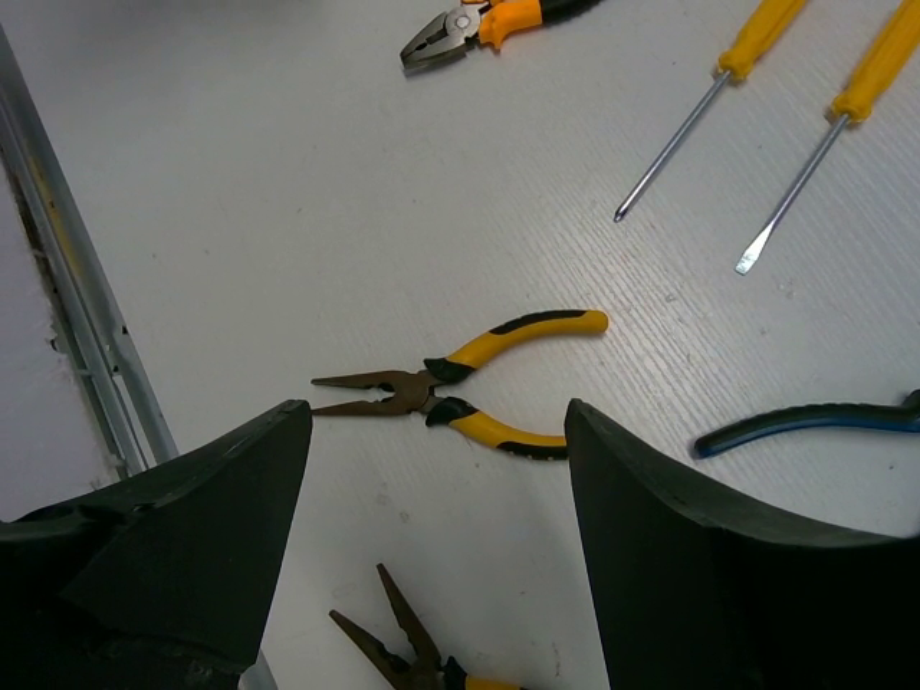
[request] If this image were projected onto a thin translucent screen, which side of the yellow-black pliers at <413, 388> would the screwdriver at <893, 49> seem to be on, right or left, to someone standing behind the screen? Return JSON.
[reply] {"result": "left"}
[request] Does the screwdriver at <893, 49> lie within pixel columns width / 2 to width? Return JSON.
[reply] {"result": "yes"}
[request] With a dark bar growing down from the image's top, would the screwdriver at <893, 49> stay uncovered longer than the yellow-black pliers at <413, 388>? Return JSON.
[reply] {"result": "no"}
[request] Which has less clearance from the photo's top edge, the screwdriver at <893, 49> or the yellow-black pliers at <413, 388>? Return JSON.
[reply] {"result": "the screwdriver"}
